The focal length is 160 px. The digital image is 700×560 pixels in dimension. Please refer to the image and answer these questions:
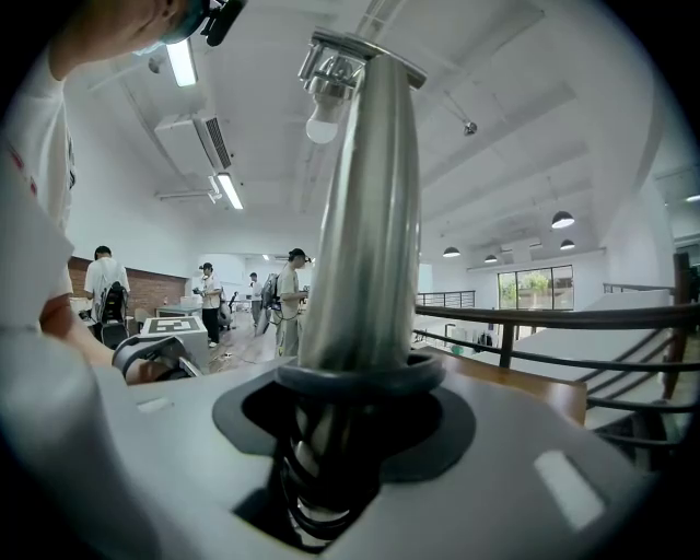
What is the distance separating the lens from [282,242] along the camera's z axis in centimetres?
461.8

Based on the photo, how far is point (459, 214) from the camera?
4.613 meters

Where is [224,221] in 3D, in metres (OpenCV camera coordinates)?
(-3.461, -1.553, 3.918)

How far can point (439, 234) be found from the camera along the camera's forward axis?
230.95 inches

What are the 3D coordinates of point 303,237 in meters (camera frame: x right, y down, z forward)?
(-1.325, -1.167, 4.839)

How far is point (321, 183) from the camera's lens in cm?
335.3

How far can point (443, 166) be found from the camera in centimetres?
301.4

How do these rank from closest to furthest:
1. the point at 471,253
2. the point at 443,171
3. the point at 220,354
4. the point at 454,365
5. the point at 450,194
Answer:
the point at 454,365, the point at 220,354, the point at 443,171, the point at 450,194, the point at 471,253

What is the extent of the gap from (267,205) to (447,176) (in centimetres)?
472.4

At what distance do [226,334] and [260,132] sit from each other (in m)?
4.758

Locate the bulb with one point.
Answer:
(324, 121)

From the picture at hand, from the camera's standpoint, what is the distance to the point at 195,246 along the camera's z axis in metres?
3.614

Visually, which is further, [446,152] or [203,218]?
[203,218]

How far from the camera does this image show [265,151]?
7.686ft

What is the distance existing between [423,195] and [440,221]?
1635 mm

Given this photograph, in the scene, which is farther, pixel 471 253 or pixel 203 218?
pixel 471 253

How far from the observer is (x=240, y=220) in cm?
408.5

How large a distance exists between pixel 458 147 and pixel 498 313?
348.2 centimetres
